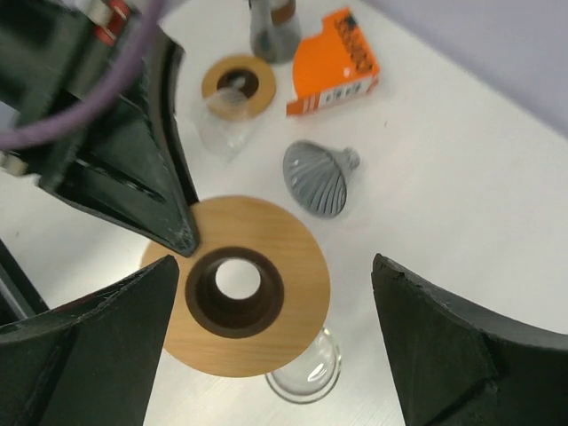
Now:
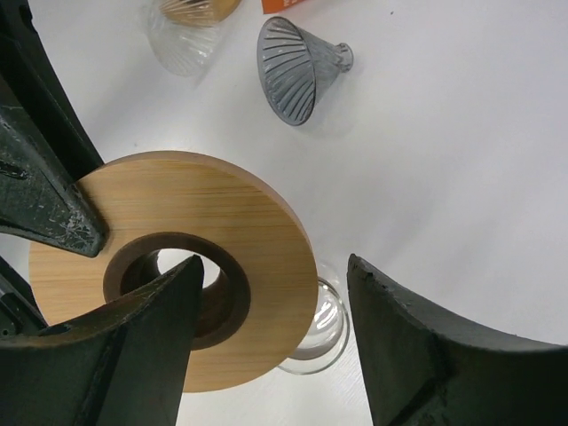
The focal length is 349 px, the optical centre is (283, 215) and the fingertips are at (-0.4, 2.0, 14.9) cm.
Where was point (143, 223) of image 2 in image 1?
[222, 238]
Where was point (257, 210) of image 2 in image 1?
[296, 237]
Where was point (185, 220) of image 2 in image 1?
[249, 239]
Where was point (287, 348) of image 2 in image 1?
[303, 343]
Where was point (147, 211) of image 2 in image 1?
[226, 231]
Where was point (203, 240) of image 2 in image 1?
[259, 253]
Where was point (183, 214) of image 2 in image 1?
[248, 235]
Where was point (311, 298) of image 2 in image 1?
[325, 305]
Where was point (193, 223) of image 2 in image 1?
[253, 241]
